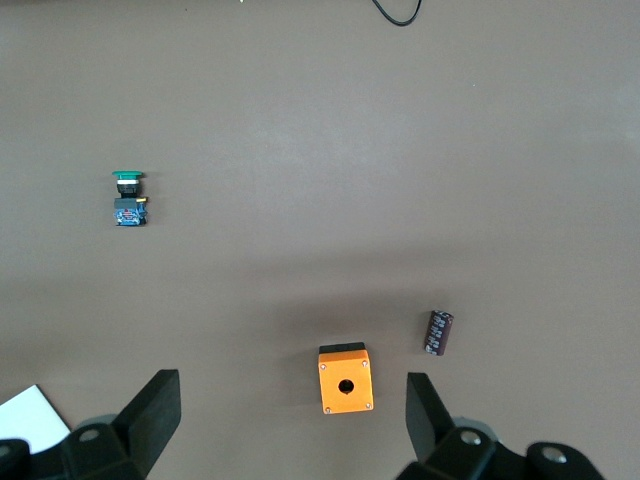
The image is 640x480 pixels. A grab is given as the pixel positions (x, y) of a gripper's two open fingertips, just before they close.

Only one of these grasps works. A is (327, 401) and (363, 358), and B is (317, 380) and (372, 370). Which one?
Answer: B

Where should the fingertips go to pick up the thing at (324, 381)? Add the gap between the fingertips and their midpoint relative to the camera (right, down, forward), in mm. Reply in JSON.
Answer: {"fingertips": [[315, 379], [375, 373]], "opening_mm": 90, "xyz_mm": [34, 201, 575]}

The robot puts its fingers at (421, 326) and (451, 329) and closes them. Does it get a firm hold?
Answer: Yes

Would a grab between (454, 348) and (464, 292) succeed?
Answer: No

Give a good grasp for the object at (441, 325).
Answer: [[430, 357], [442, 302]]

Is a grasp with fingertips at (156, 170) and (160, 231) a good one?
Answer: No

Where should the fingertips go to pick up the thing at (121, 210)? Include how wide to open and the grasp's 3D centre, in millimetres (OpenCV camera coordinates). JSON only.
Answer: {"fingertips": [[112, 195], [156, 193]], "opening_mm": 65, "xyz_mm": [-277, -69, 567]}

